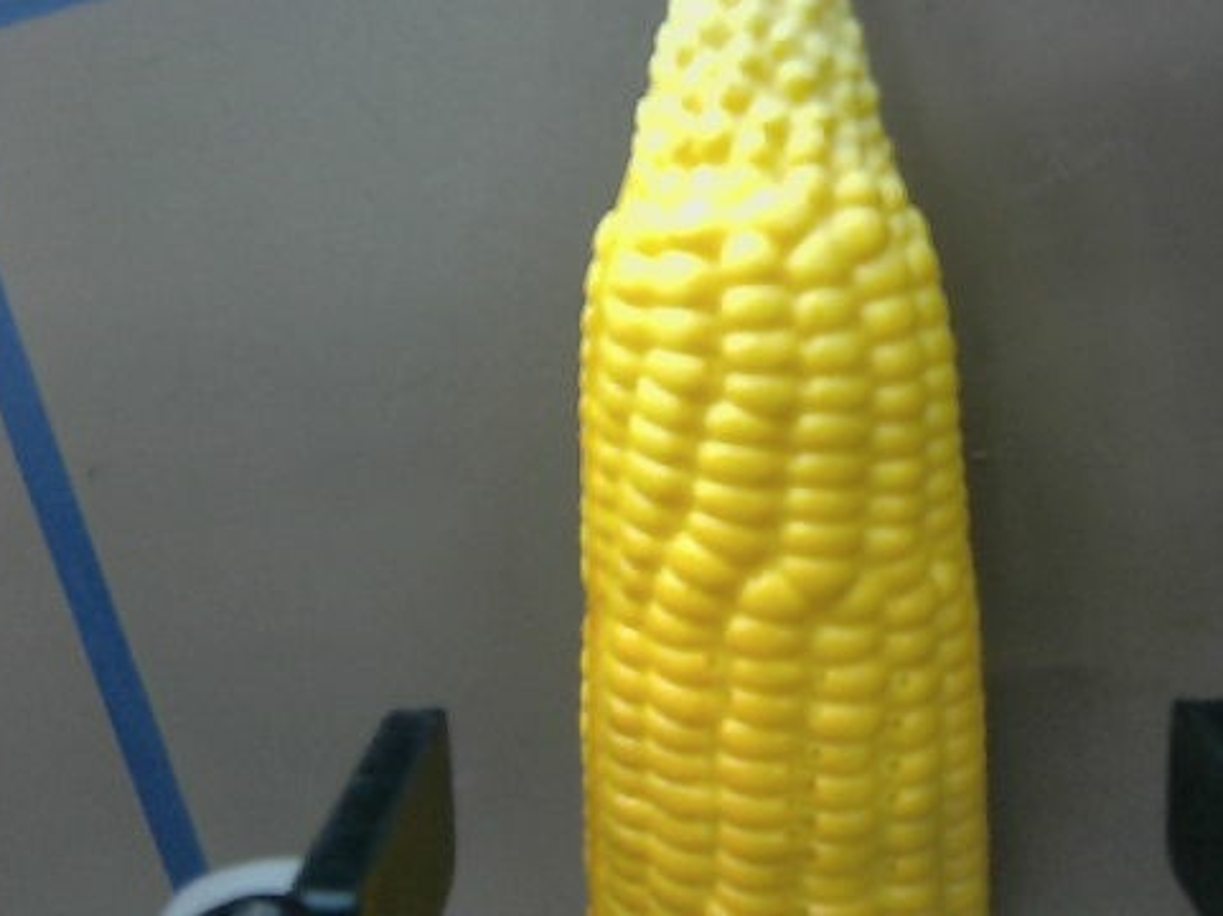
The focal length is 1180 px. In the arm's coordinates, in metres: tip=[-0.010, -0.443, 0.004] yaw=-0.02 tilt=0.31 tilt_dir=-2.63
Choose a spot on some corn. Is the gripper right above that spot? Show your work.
Corn: pixel (779, 538)
Going straight down, the gripper lands at: (809, 701)
Gap right in the picture ≈ 0.004 m
Gap up in the picture ≈ 0.046 m
Picture right, in the arm's axes = (cos(yaw), sin(yaw)) = (cos(-0.02), sin(-0.02)) = (1.000, -0.020)
Picture up, in the arm's axes = (-sin(yaw), cos(yaw)) = (0.020, 1.000)
Move = gap right · picture right + gap up · picture up = 0.004 · (1.000, -0.020) + 0.046 · (0.020, 1.000) = (0.005, 0.046) m
New position = tip + move = (-0.010, -0.443) + (0.005, 0.046) = (-0.005, -0.397) m
Distance to move = √(0.005² + 0.046²) = 0.046 m
Lined up (within 0.02 m)? 0.046 ≥ 0.02, so no
